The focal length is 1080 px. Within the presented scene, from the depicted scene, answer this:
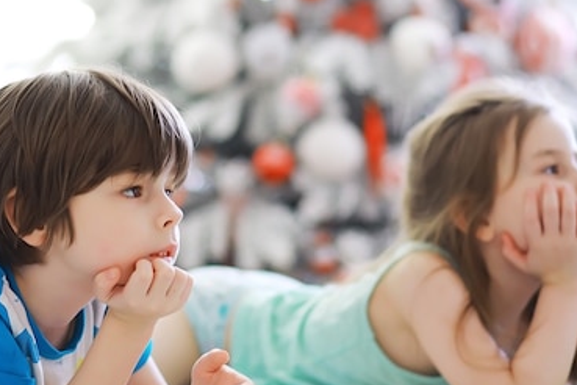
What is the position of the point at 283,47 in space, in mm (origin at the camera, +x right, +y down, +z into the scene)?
(-12, -378, 2814)

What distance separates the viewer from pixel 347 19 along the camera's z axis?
2.91 meters

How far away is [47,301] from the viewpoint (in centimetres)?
124

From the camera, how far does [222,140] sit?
2.98 meters

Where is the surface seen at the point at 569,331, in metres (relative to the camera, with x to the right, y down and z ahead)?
(0.40, 0.20, 1.55)

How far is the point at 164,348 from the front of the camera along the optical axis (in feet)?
6.28

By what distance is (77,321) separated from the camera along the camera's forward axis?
52.5 inches

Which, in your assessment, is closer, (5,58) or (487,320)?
(487,320)

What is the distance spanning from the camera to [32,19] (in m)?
3.27

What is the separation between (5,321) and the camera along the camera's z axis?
113 cm

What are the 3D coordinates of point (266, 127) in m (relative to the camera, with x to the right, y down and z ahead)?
(-0.06, -0.18, 2.92)

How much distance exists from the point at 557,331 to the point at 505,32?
160 centimetres

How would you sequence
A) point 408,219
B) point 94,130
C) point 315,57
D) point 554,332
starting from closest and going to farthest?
1. point 94,130
2. point 554,332
3. point 408,219
4. point 315,57

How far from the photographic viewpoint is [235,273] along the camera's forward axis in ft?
7.02

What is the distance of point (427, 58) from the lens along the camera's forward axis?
2763 millimetres

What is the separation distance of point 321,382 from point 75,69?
0.76m

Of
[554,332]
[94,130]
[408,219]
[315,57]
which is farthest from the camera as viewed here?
[315,57]

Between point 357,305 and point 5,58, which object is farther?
point 5,58

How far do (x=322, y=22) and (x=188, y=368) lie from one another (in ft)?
4.27

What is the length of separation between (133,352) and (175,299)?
71 millimetres

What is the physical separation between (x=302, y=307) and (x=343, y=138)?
3.05 feet

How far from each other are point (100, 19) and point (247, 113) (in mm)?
504

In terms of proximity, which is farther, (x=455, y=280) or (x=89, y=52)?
(x=89, y=52)
